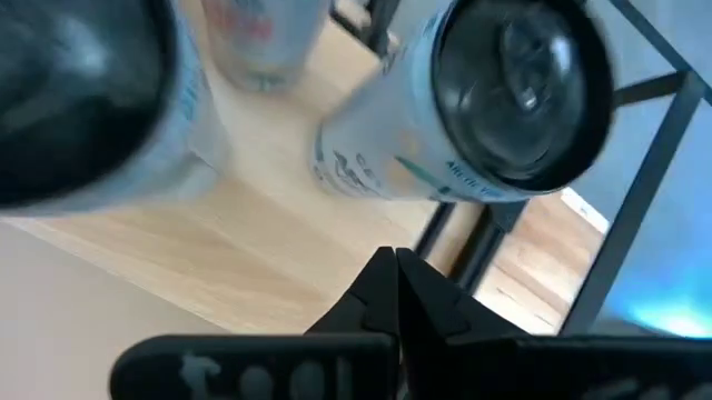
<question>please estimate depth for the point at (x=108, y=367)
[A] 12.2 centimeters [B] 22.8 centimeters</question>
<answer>B</answer>
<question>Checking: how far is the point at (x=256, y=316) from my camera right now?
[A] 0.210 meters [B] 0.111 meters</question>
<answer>A</answer>
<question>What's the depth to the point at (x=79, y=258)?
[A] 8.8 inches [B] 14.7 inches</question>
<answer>A</answer>
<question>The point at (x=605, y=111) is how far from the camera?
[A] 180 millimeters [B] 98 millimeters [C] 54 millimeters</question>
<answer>B</answer>
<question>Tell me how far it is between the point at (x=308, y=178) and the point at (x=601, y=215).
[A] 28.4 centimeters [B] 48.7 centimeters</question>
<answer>A</answer>
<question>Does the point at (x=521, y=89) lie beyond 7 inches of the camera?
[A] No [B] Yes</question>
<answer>A</answer>
